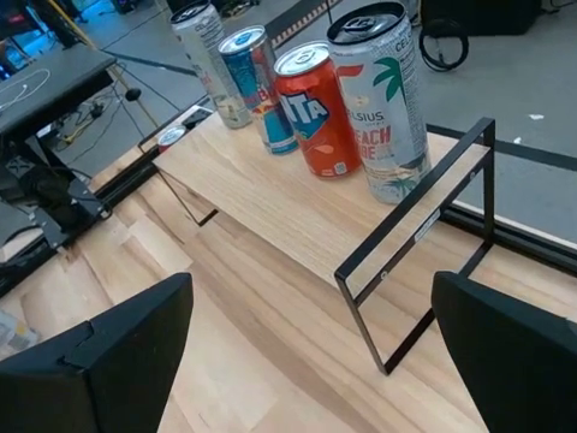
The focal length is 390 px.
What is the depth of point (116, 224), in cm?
77.3
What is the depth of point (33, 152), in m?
1.09
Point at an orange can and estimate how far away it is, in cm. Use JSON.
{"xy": [305, 78], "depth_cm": 32.5}
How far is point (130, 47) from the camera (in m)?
4.99
